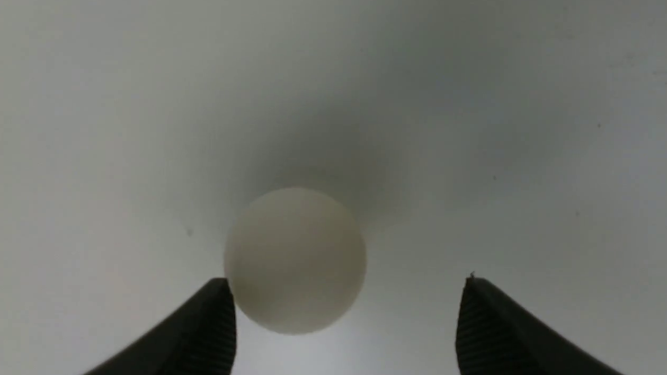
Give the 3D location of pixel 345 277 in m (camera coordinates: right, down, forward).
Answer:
(0.003, 0.024, 0.127)

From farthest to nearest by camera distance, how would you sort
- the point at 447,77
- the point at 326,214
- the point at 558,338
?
the point at 447,77
the point at 326,214
the point at 558,338

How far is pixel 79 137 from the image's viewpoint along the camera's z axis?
15.3 centimetres

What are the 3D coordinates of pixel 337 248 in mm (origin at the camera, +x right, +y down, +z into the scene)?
(1, 16, 126)

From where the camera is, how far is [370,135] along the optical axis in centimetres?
14.8

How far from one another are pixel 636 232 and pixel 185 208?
0.14 metres

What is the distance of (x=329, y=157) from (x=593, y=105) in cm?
8.1

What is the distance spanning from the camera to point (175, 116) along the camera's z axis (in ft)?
0.50

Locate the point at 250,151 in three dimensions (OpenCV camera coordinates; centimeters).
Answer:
(-2.6, -1.1, 15.1)

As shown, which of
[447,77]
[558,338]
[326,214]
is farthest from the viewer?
[447,77]

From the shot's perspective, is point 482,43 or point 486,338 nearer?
point 486,338

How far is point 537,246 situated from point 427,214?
3.5 centimetres

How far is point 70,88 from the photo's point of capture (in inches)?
6.00

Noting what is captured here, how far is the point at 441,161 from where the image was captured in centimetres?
14.8

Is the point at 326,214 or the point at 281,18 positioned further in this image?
the point at 281,18

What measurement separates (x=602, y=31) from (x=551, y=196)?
5.1 cm

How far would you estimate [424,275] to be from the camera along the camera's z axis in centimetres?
15.1

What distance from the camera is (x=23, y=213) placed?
0.513 feet

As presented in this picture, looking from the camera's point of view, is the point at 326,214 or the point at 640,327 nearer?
the point at 326,214

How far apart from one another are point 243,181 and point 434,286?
6.9cm

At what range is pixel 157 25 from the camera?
0.15m

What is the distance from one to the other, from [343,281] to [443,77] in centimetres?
6.9

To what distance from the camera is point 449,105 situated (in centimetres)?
14.7
